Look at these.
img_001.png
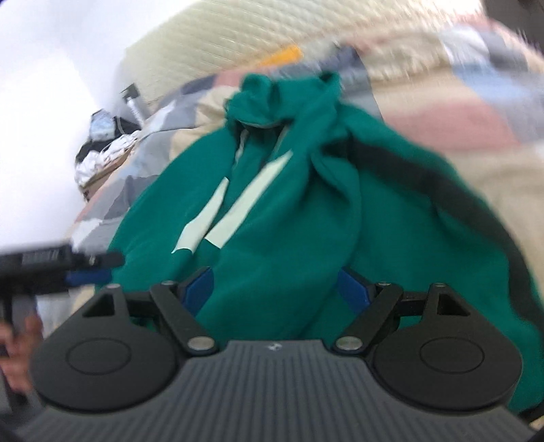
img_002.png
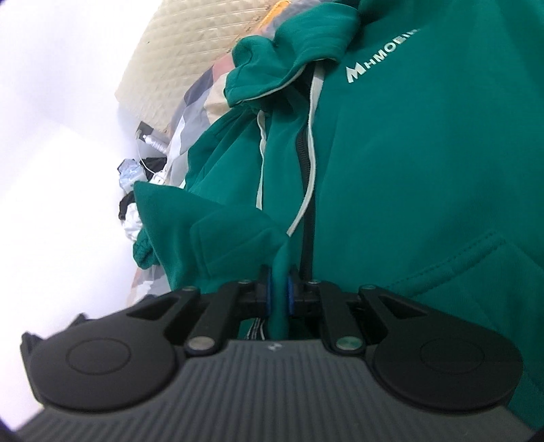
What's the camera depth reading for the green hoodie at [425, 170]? 0.126 meters
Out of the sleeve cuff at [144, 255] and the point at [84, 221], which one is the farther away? the point at [84, 221]
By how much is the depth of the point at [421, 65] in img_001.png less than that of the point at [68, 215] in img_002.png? 0.575 meters
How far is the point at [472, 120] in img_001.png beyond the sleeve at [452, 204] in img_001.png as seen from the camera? 0.140 meters
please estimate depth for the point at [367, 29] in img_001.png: 0.790 meters
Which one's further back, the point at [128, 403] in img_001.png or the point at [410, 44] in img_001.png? the point at [410, 44] in img_001.png
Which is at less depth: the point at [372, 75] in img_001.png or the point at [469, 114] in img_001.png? the point at [469, 114] in img_001.png
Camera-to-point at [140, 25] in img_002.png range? 0.787 meters
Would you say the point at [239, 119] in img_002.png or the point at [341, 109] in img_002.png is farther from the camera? the point at [239, 119] in img_002.png
